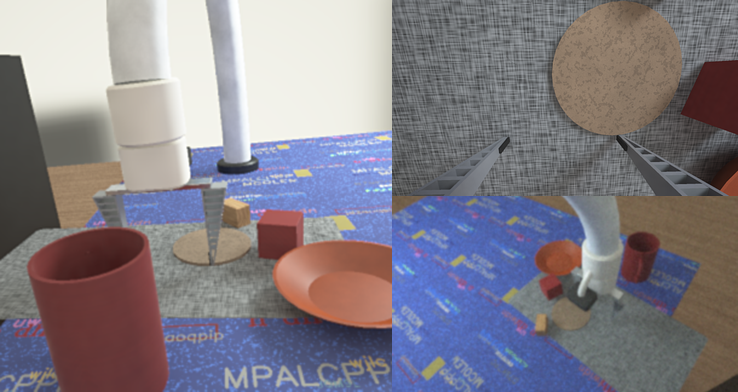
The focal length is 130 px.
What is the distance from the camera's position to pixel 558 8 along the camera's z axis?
9.2 cm

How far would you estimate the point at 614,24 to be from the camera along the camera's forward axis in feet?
0.30

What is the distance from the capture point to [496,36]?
94 millimetres

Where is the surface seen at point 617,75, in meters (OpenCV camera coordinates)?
(0.040, -0.017, 0.099)

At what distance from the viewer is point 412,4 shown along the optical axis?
0.290 ft

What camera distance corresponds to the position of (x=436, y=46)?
0.09 metres

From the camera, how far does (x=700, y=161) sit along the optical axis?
0.12m

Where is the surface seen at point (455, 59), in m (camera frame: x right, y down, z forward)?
(-0.081, -0.028, 0.096)

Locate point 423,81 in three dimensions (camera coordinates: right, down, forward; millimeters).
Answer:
(-107, -13, 99)

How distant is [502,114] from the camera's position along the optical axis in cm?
10.6

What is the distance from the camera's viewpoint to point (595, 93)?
10.1 centimetres

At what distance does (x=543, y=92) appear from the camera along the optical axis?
0.340ft
